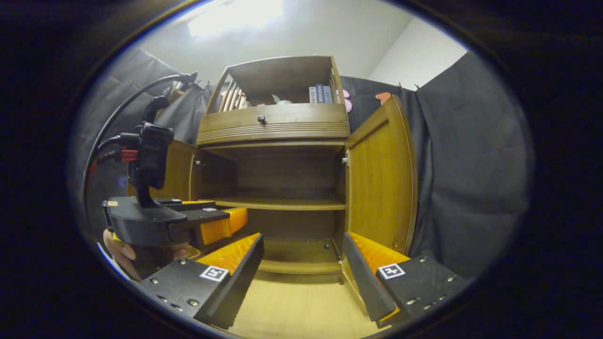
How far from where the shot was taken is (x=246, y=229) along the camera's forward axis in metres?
0.788

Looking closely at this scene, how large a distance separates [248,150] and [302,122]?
10.02 inches

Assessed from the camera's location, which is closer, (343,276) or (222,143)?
(343,276)

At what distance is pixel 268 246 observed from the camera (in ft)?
2.280

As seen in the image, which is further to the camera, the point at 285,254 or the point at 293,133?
the point at 285,254

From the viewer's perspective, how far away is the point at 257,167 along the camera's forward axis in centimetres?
82.0

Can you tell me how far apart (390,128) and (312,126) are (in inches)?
11.44

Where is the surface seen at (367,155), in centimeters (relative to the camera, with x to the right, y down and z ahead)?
(14.2, -4.5, 30.5)

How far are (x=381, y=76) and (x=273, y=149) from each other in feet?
7.064

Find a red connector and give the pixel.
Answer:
(128, 154)

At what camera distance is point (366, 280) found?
68 millimetres

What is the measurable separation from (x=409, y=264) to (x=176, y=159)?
1.927 feet

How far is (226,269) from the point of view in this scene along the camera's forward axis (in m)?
0.071

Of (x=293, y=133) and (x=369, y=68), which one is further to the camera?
(x=369, y=68)

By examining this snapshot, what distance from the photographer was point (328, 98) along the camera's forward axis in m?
0.680

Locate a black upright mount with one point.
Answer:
[150,155]

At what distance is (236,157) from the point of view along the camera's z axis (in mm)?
760

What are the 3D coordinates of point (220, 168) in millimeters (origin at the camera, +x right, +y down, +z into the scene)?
(-394, -24, 648)

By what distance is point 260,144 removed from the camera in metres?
0.466
